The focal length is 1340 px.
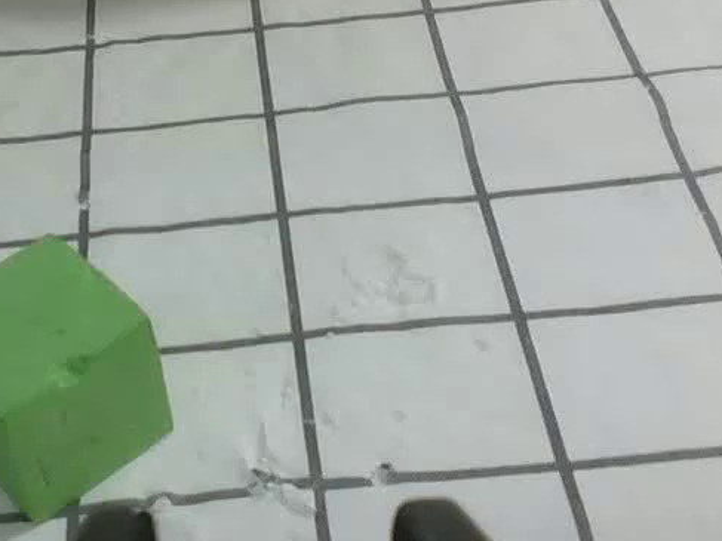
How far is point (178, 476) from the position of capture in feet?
0.864

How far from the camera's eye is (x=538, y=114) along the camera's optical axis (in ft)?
1.131

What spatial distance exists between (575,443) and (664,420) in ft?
0.061

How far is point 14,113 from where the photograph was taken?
0.347 meters

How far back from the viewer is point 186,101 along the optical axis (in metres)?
0.350

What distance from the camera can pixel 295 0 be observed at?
383 millimetres

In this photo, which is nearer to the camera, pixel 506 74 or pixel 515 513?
pixel 515 513

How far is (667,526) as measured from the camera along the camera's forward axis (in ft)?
0.843

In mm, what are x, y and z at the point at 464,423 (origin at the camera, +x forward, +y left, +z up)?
(274, -20, -31)

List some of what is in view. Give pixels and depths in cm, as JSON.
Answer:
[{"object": "green cube", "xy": [43, 375], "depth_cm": 23.5}]

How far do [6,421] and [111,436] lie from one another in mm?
30

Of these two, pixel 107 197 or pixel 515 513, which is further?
pixel 107 197

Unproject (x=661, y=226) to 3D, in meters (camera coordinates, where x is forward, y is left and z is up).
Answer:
(0.315, -0.067, 0.010)

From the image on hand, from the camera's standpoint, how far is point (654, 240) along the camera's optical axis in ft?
1.024

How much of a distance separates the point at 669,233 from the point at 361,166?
0.238 ft

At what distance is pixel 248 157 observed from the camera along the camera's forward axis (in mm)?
333

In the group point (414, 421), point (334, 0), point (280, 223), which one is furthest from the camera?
point (334, 0)

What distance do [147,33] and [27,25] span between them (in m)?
0.036
